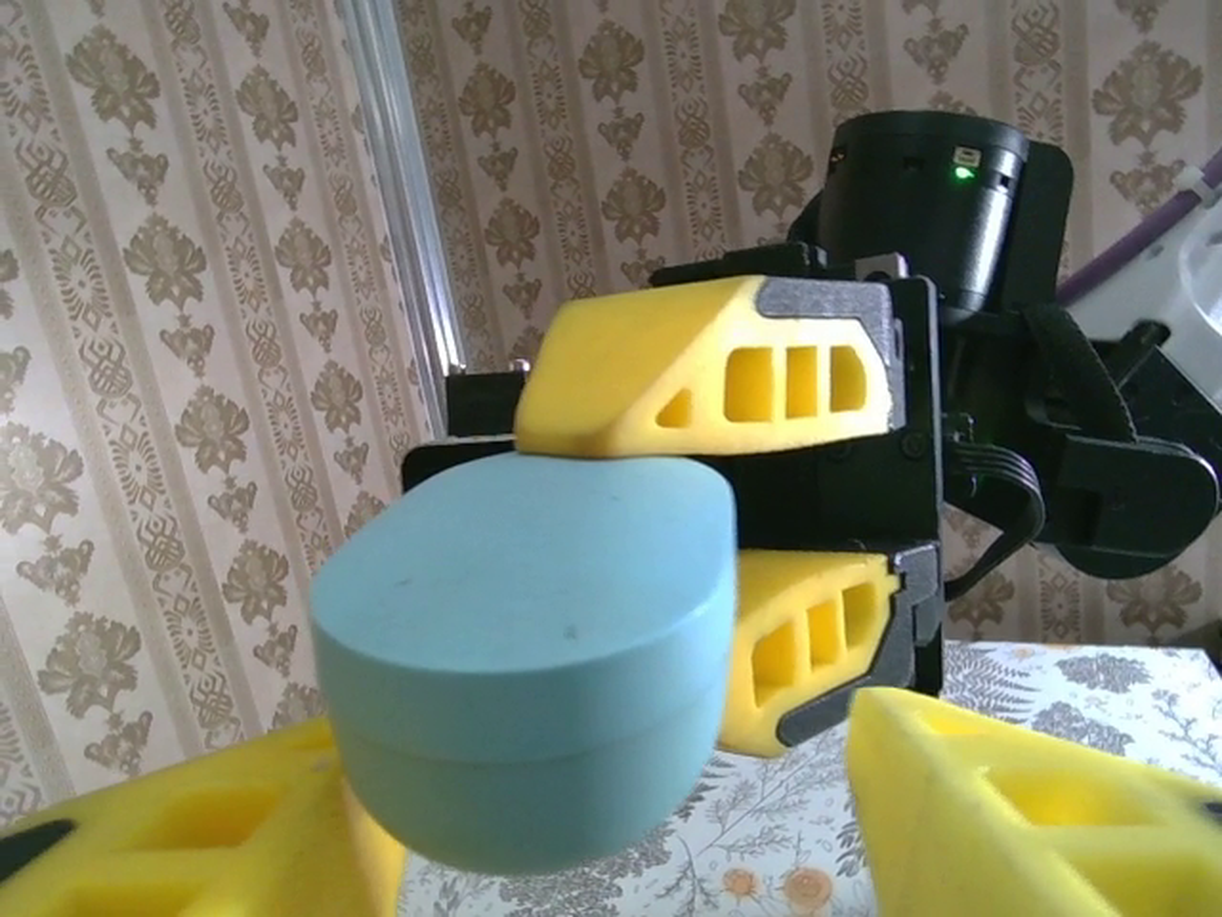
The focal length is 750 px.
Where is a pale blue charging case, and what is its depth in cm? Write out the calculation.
Location: (524, 629)
Opposite edges: (318, 658), (728, 669)
Size in pixels = √((728 - 318)² + (669 - 658)²) = 410 px
Real size ≈ 3.4 cm
Depth = focal length · real size / size in pixels = 750 · 3.4 / 410 = 6.2 cm
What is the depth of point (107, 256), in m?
0.543
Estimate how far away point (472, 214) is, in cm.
80.8
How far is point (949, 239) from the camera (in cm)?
20.4
